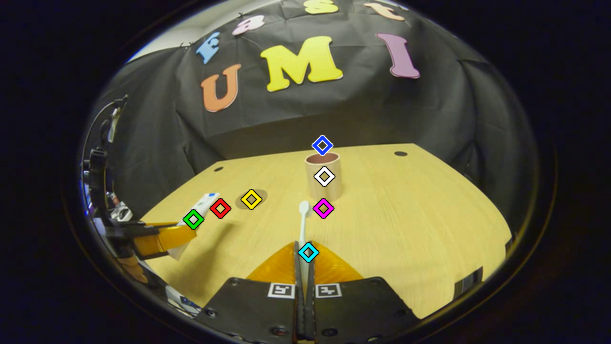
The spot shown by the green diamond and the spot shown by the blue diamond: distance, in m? ~0.616 m
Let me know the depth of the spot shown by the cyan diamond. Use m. ~0.119 m
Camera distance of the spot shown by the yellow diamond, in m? ~0.362 m
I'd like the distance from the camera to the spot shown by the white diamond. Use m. ~0.263 m
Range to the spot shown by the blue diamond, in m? ~0.690 m
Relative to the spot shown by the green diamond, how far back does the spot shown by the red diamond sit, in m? ~0.154 m
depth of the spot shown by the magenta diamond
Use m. ~0.292 m
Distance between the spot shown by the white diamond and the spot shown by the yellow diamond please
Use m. ~0.208 m
